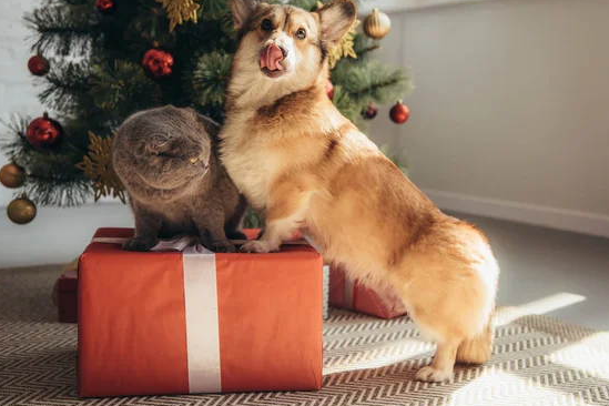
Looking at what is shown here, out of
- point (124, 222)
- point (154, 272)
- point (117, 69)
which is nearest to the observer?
point (154, 272)

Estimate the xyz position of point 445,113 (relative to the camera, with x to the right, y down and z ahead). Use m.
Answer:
(0.82, -0.52, 3.62)

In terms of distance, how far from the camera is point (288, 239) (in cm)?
136

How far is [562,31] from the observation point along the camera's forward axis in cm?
295

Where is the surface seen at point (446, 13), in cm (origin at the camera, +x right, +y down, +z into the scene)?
(82, -109, 356)

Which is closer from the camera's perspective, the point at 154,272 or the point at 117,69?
the point at 154,272

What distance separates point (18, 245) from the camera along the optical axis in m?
2.56

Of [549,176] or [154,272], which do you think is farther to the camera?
[549,176]

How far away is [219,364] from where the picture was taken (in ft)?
4.05

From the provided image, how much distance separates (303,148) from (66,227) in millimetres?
1993

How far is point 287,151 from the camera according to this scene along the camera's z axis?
1.26 m

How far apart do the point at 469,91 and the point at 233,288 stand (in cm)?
260

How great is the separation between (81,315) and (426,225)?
0.71 metres

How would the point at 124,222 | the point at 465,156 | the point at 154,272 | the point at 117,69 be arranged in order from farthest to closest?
the point at 465,156
the point at 124,222
the point at 117,69
the point at 154,272

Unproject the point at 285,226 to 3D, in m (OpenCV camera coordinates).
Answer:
(-0.04, 0.05, 1.28)

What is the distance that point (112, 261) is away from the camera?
3.87 ft

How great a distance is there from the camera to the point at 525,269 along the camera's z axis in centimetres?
238

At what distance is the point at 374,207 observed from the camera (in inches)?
50.4

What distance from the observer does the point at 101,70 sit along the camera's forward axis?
1.76 meters

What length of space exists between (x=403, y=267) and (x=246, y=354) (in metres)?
0.36

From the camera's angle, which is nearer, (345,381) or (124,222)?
(345,381)

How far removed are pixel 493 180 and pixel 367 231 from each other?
7.54 feet

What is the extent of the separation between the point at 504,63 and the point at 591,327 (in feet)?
6.15
